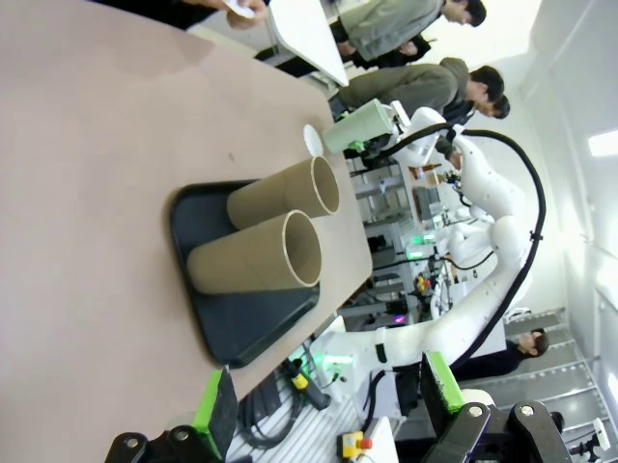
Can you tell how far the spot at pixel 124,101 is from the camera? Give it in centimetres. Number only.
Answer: 37.4
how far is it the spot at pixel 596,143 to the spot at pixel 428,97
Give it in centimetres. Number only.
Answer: 275.5
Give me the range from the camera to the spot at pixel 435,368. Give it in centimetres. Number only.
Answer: 10.9
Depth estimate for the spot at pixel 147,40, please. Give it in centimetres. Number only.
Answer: 41.8
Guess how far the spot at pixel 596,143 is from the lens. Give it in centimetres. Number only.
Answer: 258.9
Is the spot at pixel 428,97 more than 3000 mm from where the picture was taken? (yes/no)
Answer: No.
